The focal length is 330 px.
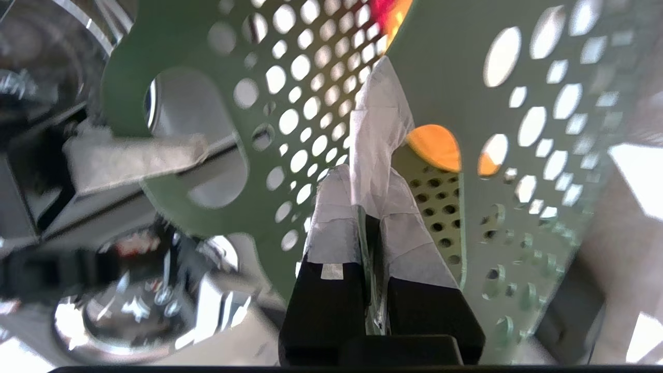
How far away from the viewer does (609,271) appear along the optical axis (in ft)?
1.651

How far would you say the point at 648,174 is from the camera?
16.17 inches

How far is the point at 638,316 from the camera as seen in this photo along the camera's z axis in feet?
1.628

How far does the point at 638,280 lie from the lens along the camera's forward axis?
476 millimetres

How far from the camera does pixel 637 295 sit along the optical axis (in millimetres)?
485

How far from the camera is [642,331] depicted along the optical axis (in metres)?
0.500
